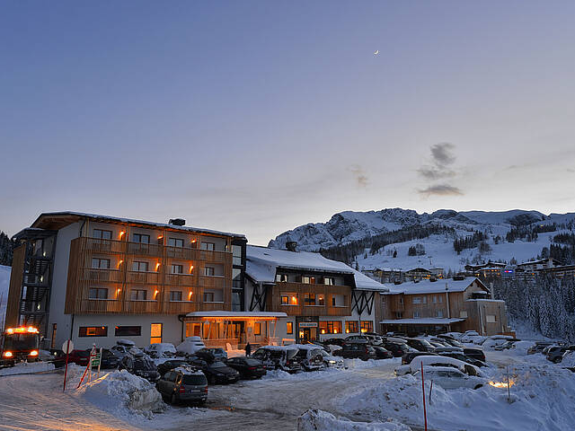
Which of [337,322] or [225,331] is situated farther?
[337,322]

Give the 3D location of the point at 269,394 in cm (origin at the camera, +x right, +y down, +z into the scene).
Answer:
(-93, 947, 2437)

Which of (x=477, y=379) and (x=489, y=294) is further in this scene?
(x=489, y=294)

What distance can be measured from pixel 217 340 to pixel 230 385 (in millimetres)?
20836

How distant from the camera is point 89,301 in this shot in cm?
4132

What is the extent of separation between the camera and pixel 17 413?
58.9ft

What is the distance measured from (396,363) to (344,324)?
74.1 feet

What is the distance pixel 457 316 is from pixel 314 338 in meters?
28.1

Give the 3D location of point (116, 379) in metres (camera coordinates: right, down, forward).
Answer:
(-7.76, 7.45, 20.89)

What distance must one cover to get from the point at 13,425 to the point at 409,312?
2804 inches

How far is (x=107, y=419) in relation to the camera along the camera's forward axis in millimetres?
17571

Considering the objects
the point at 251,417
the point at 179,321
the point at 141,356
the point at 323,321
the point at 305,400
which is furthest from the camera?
the point at 323,321

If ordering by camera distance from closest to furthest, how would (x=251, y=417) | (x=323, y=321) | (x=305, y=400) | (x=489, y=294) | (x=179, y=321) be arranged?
1. (x=251, y=417)
2. (x=305, y=400)
3. (x=179, y=321)
4. (x=323, y=321)
5. (x=489, y=294)

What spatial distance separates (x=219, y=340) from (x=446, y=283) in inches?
1793

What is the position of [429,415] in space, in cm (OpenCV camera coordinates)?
(578, 819, 1899)

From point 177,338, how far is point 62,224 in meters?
16.4

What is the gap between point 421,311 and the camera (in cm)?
7807

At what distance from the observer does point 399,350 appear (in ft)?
147

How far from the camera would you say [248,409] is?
20.4 m

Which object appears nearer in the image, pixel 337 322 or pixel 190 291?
pixel 190 291

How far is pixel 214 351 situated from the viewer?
36833 millimetres

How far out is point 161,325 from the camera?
151 feet

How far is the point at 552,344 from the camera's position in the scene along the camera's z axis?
53.7 m
